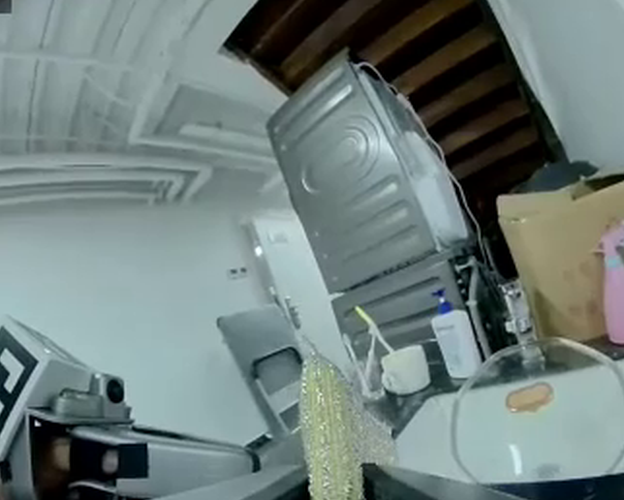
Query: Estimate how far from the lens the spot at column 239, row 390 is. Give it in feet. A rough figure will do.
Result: 7
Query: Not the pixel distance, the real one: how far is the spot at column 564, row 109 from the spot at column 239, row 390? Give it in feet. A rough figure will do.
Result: 10
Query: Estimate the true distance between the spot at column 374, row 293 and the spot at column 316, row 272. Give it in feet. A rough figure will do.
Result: 8
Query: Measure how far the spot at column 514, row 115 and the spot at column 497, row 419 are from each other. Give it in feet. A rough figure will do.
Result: 7
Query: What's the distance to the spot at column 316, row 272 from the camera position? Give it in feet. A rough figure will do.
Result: 11
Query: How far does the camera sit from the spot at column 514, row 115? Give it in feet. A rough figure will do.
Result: 6
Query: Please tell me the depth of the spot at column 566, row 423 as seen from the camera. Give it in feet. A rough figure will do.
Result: 1
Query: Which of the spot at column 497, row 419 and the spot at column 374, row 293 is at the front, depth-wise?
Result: spot at column 497, row 419
